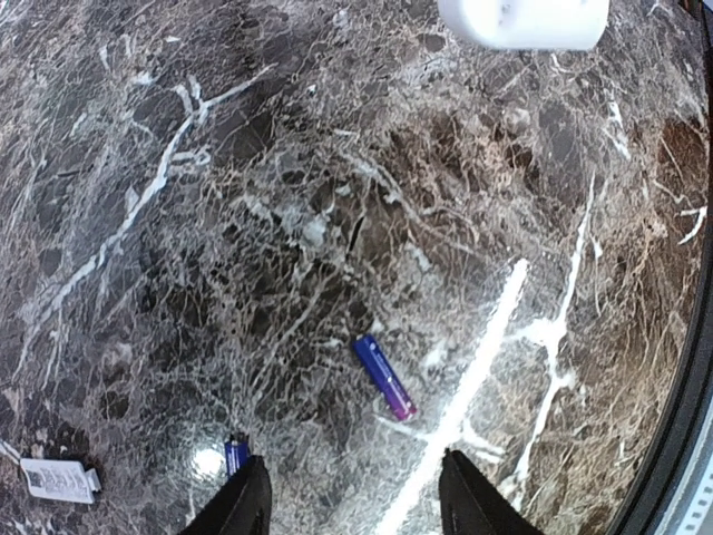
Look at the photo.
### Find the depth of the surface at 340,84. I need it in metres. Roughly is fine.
0.19 m

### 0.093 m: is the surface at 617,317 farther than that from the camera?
Yes

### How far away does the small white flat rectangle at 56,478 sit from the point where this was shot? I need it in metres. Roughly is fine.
0.14 m

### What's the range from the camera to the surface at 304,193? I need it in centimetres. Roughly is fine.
18 cm

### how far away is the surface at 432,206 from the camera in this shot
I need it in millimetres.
181 mm

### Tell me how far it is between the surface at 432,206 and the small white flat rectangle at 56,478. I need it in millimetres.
248 mm

